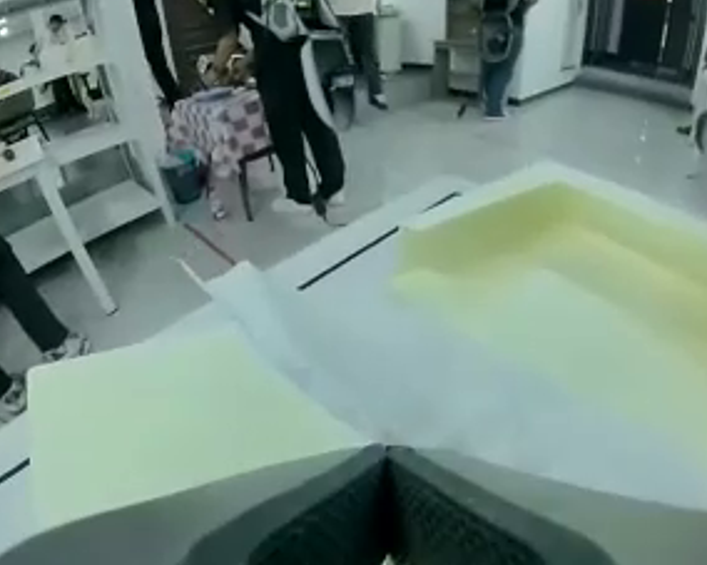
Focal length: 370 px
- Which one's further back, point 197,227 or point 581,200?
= point 197,227
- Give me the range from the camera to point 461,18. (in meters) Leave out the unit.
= 3.53
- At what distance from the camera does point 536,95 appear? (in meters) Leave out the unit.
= 4.16
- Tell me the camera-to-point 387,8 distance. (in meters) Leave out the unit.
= 4.05
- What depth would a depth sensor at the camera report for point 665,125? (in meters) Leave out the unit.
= 3.31
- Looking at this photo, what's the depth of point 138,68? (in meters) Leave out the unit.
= 1.82
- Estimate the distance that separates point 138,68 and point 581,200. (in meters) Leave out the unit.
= 2.38
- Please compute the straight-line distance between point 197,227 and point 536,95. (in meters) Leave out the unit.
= 4.36
